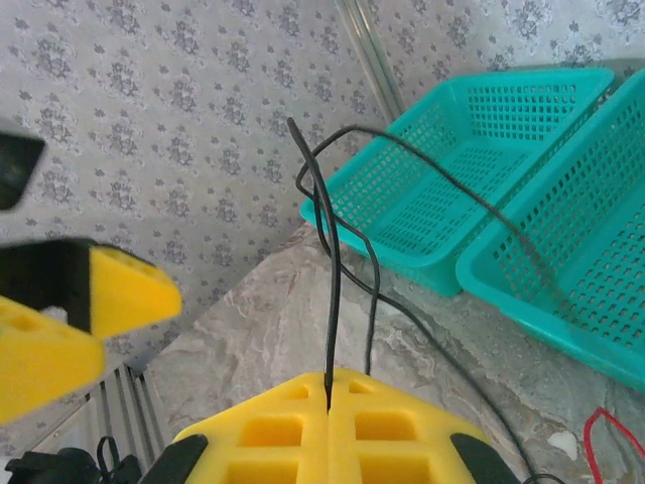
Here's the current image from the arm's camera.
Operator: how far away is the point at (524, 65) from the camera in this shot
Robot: 0.567 m
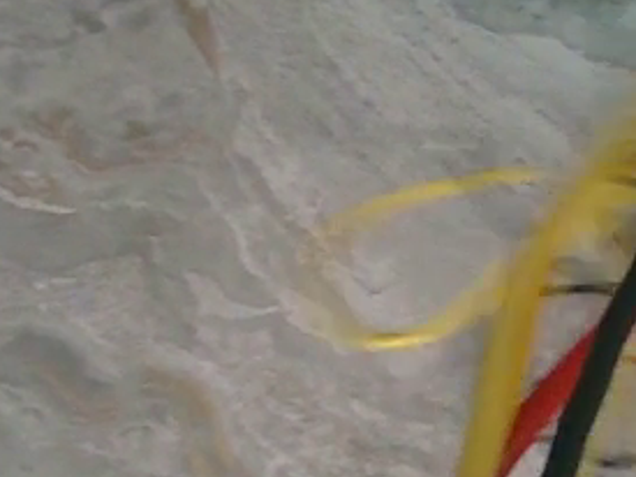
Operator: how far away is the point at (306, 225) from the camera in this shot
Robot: 0.345 m
